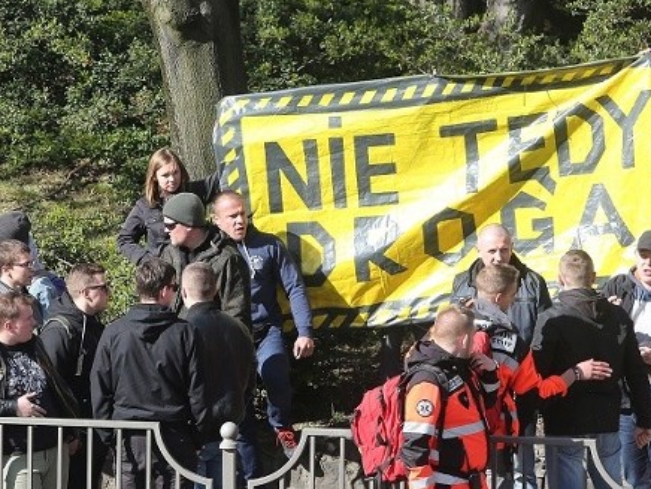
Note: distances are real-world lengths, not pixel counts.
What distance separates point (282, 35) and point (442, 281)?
354 inches

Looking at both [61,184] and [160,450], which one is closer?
[160,450]

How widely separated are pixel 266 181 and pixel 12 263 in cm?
391

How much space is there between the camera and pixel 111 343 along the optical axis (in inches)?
640

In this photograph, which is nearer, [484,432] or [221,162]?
[484,432]

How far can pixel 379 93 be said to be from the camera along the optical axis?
69.4ft

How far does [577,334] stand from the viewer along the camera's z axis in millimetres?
16810

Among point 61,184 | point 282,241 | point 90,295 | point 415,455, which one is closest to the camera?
point 415,455

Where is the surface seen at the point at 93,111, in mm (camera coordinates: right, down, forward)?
(-1897, -1086, 29882)

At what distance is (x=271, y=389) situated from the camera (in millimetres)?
19757

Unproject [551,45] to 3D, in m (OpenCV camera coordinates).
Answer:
(1.81, -1.59, 29.34)

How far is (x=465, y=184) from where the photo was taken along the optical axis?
823 inches

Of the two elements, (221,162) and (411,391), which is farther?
(221,162)

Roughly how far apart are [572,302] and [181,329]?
192 cm

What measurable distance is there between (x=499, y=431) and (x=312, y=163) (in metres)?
5.67

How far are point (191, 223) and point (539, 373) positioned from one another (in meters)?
2.87

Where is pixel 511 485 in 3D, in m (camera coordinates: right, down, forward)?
(0.80, 1.04, 15.81)

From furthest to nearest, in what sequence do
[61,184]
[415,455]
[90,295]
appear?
1. [61,184]
2. [90,295]
3. [415,455]

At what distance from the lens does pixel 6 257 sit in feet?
57.4

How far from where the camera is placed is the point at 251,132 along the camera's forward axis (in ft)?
69.9

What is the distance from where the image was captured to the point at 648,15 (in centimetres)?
2996

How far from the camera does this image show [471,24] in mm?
29661

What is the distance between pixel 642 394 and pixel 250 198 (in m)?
4.50
